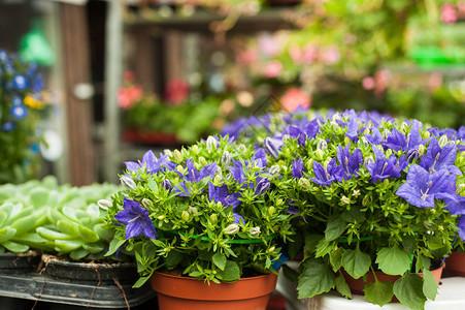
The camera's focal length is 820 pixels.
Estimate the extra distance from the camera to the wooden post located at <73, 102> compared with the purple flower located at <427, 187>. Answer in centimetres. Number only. 153.6
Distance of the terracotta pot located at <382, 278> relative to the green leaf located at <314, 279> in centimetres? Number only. 6.9
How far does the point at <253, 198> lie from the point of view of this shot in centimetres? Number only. 79.7
